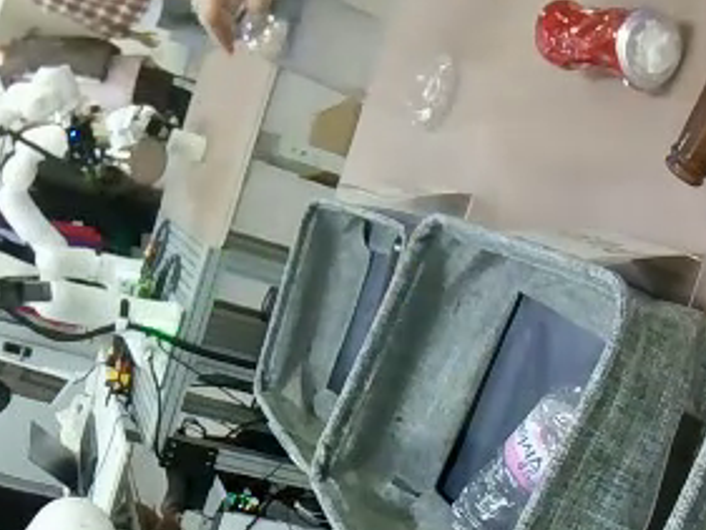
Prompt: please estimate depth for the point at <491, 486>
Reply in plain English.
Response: The camera sees the point at <491, 486> at a depth of 61cm.

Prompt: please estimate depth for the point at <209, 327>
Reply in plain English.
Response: The camera sees the point at <209, 327> at a depth of 245cm.

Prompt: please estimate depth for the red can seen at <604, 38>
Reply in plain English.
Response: The camera sees the red can seen at <604, 38> at a depth of 59cm.

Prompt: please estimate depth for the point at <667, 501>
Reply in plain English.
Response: The camera sees the point at <667, 501> at a depth of 43cm.

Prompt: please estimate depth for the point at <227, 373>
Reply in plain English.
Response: The camera sees the point at <227, 373> at a depth of 236cm.

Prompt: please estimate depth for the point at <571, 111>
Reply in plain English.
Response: The camera sees the point at <571, 111> at a depth of 68cm.

